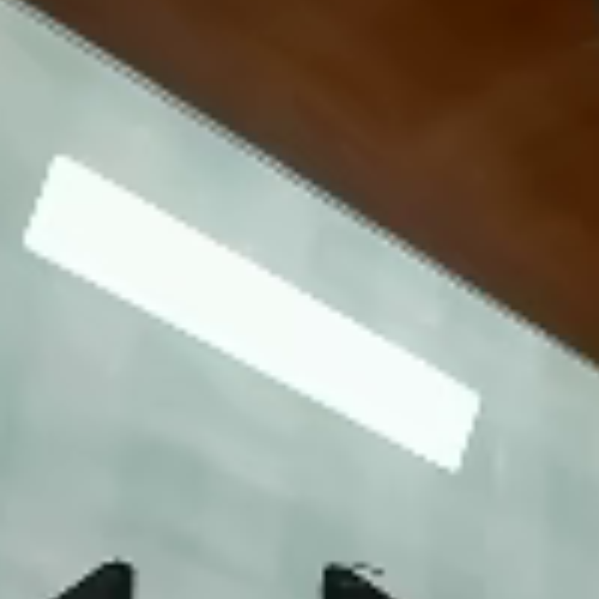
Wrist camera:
### Which of the surface at (590, 278) or the surface at (128, 524) is the shorter distance from the camera?
The surface at (128, 524).

### Judge whether the surface at (452, 374) lies more than 400 millimeters away from the camera.
Yes.

### What is the depth value of the surface at (218, 404)?
542 millimeters.

